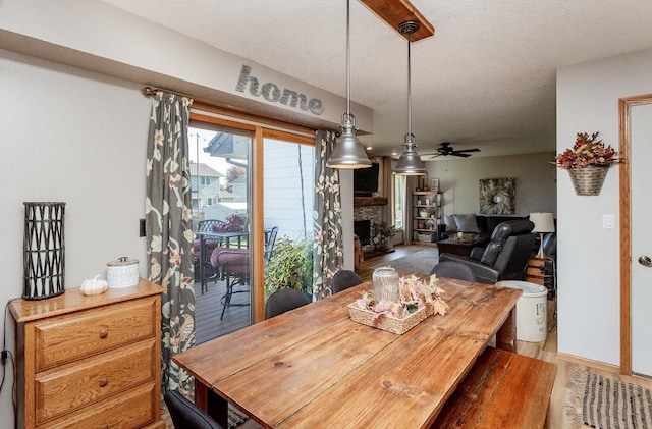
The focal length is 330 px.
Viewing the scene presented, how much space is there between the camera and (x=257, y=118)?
3207 millimetres

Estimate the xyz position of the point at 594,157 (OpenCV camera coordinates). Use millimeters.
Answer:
(2081, -442, 2596)

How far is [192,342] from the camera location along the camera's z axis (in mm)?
2633

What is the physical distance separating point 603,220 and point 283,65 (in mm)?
2883

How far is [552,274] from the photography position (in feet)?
14.4

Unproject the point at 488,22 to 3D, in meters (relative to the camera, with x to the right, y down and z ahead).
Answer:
(1.03, -1.21, 2.12)

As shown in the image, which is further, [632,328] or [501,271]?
[501,271]

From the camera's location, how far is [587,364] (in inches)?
110

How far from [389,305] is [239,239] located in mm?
1957

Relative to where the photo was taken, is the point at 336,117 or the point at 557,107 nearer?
the point at 557,107

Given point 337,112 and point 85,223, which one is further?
point 337,112

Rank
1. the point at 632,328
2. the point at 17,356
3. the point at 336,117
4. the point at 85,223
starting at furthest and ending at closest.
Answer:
the point at 336,117
the point at 632,328
the point at 85,223
the point at 17,356

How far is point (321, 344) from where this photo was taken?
1.50 m

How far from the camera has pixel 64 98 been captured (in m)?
2.04

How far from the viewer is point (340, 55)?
8.54 feet

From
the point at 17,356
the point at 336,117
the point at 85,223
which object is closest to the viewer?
the point at 17,356

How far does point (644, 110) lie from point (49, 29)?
12.9 feet

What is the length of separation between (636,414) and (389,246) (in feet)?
23.7

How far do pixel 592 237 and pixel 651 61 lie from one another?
1387 millimetres

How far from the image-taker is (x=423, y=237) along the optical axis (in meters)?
10.3

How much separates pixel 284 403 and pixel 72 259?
1.81 metres

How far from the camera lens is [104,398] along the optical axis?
184cm

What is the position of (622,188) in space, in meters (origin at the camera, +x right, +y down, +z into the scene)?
(2.31, -0.21, 2.60)
